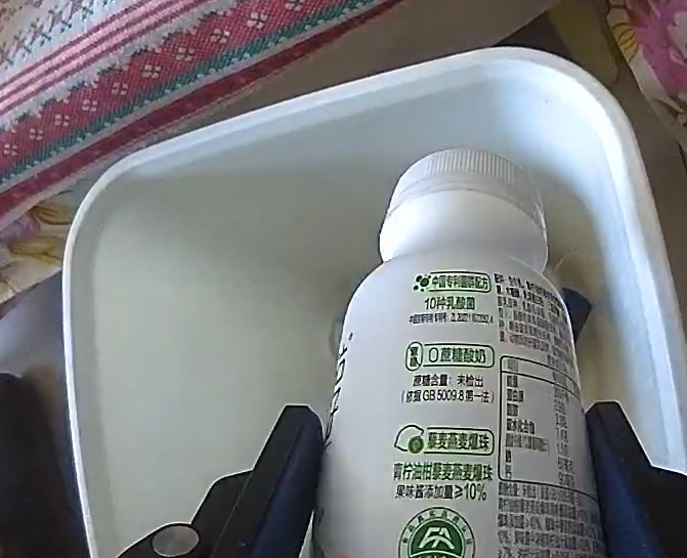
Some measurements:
From where the camera is, is the spot at (286, 81) the more distant one compared to the spot at (170, 305)? (yes/no)
No.

Work out how far the spot at (266, 484) is from the camera's viewpoint. Give it in cm. Number only.
9.6

Estimate the real-world distance between the spot at (170, 305) and the spot at (645, 2). Give it in cm. Number only.
27.2

distance from the spot at (286, 81) to the spot at (172, 318) (cm)? Number only.
12.1

What is the direct line distance between the spot at (266, 484) and the spot at (565, 453) (cm)? Number only.
4.9

Work out how far the spot at (205, 315) is from the camera's viewpoint. Give it in cm. Number only.
30.3

